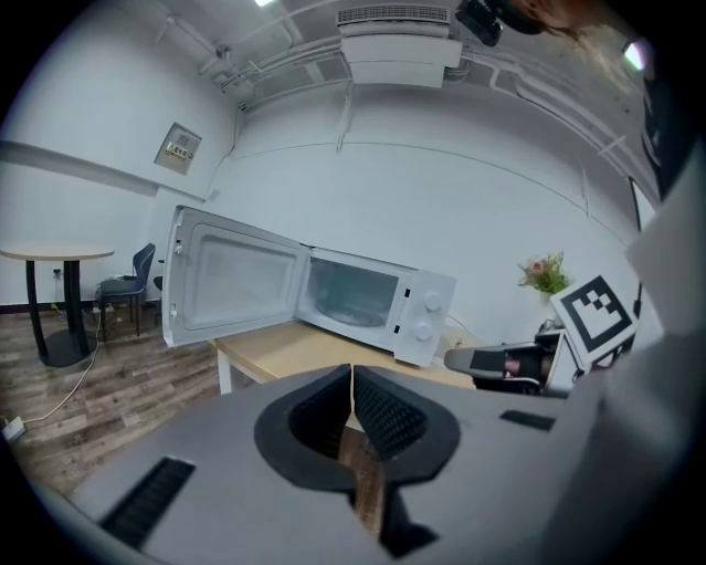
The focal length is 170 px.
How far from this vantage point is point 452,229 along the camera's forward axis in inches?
44.03

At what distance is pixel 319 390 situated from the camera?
0.074 meters

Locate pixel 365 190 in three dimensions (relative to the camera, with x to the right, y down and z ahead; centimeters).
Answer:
(10.2, -76.2, 128.3)

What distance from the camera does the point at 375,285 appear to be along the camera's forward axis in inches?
28.55

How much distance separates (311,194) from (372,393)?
1.633 m

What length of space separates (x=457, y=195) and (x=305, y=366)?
1492 mm

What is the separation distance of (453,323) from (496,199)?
3.485 feet

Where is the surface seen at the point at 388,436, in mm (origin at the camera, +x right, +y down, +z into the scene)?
(19, 80, 68)

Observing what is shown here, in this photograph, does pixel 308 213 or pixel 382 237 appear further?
pixel 308 213

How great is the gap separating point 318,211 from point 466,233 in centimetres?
121.1

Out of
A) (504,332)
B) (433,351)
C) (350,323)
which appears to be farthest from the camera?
(504,332)

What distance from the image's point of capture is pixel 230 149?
5.763 ft

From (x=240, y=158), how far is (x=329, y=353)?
2.721 meters

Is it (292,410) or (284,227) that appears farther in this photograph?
(284,227)

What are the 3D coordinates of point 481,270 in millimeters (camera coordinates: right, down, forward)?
(948, -91, 1064)

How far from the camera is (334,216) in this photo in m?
1.339

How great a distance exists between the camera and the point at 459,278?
3.614 feet

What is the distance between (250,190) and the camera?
1.606 m

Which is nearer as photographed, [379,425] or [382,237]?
[379,425]

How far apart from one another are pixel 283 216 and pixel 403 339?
153.6cm

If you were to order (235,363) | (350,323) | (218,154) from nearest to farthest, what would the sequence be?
(235,363)
(350,323)
(218,154)

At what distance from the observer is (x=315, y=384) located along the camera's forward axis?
80 mm

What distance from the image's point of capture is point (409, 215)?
119.5cm
